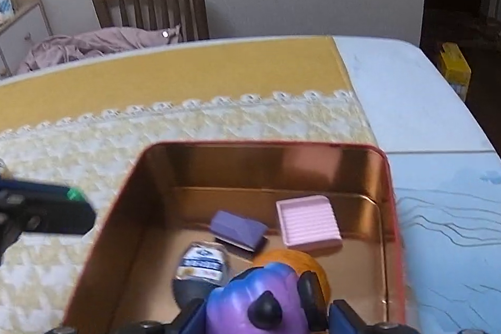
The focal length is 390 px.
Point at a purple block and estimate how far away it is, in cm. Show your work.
Position in the image: (237, 230)
Edges: (233, 246), (244, 216)
Span in the image = √((244 - 233)² + (246 - 216)²) = 32 px
Physical span ≈ 2.3 cm
Distance = focal length · physical span / span in the image = 390 · 2.3 / 32 = 28.0 cm
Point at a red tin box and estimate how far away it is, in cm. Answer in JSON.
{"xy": [130, 194], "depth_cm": 27.1}
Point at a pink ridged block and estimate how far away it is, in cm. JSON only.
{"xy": [308, 221], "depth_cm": 29.1}
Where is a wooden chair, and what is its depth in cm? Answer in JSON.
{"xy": [149, 2], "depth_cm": 105.2}
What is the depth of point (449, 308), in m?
0.249
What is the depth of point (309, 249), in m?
0.281
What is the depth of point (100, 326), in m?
0.230
